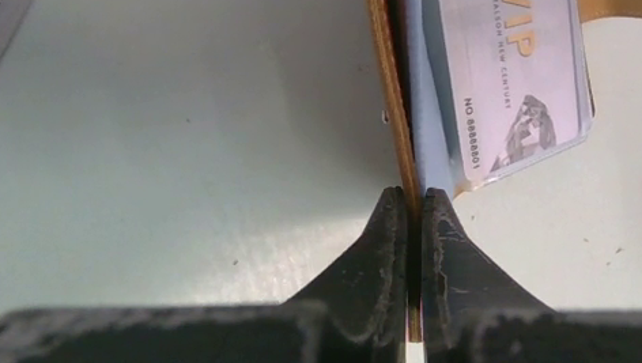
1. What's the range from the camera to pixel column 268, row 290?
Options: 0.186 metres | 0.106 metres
0.186 metres
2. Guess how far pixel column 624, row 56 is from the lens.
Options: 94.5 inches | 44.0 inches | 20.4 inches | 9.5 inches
9.5 inches
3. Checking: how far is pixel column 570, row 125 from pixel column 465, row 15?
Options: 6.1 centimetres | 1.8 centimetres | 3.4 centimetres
6.1 centimetres
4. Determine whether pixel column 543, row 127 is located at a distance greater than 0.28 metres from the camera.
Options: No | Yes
No
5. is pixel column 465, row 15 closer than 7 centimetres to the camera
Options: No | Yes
No
